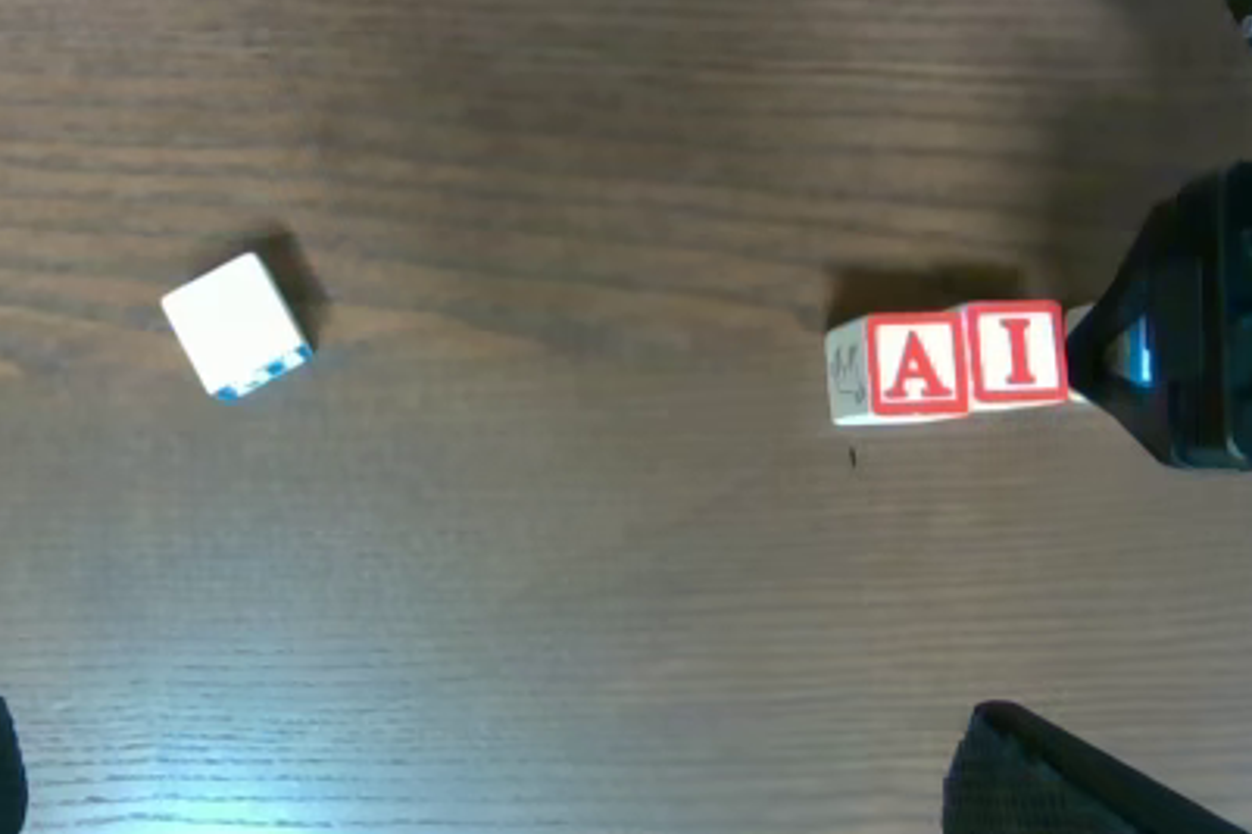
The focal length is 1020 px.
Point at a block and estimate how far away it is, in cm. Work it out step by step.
Position in the image: (229, 313)
Endpoints: (206, 273), (265, 383)
Size in the image = √((265 - 206)² + (383 - 273)²) = 125 px
Actual size ≈ 3.5 cm
Distance from the camera = focal length · actual size / size in the image = 1020 · 3.5 / 125 = 28.6 cm
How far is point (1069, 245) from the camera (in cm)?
32.9
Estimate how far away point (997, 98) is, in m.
0.332
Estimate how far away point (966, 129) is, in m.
0.331
